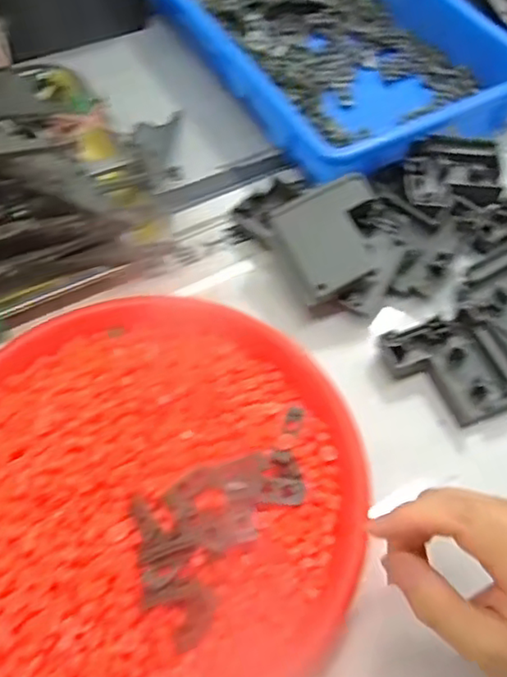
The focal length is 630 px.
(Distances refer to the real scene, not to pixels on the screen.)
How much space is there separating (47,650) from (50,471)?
91 mm

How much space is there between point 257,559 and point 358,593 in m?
0.058

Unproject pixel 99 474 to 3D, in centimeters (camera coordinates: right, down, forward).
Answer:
(-8.8, 7.7, 36.7)

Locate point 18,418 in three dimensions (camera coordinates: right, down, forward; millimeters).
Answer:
(-143, 48, 391)

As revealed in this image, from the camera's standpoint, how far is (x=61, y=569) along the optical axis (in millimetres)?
340

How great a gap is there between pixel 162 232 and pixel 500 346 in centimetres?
26.5

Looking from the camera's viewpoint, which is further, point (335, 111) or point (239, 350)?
point (335, 111)

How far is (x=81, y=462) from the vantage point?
0.371 metres

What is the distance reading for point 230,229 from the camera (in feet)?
1.637

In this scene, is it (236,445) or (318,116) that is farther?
(318,116)

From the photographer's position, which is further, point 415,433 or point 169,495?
point 415,433

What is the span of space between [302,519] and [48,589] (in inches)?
5.49

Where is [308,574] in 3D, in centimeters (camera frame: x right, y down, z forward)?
(3.0, 12.9, 35.2)

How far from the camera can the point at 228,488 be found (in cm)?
36.9

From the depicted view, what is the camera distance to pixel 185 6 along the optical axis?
0.573 meters

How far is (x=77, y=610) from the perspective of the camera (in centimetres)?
33.5

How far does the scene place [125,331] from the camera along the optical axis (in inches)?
16.85

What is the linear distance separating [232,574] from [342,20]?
560 millimetres

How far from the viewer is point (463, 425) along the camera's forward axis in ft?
1.384

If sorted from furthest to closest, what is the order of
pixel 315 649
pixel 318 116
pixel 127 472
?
pixel 318 116, pixel 127 472, pixel 315 649

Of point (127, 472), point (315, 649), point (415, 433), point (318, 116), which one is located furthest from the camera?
point (318, 116)

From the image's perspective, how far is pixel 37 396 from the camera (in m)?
0.401
